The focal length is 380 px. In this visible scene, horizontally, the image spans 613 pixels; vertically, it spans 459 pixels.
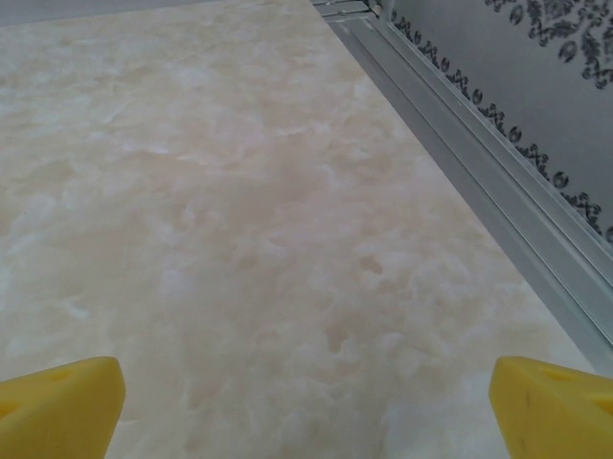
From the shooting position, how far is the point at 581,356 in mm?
196

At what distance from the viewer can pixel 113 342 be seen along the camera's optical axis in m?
0.183

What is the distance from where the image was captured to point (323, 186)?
0.252 meters

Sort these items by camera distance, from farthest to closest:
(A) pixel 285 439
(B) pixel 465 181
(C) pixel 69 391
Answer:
(B) pixel 465 181
(A) pixel 285 439
(C) pixel 69 391

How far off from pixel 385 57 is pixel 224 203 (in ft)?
0.772

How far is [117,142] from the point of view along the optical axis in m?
0.262

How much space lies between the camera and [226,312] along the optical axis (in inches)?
7.74

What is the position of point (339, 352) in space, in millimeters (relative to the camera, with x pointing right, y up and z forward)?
(16, -60, 189)

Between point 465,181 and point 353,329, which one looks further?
point 465,181

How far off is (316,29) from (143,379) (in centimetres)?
34.6

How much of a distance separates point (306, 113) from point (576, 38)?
20.2 cm

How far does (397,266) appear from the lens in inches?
8.68

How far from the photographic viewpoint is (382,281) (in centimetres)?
21.4

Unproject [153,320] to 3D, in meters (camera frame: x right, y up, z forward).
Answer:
(-0.078, -0.045, 0.191)

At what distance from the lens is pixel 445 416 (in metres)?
0.174

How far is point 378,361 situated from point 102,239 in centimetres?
16.8

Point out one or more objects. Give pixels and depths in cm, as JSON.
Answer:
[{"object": "metal rail", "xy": [479, 182], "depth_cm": 27.2}]

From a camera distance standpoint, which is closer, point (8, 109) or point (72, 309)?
point (72, 309)
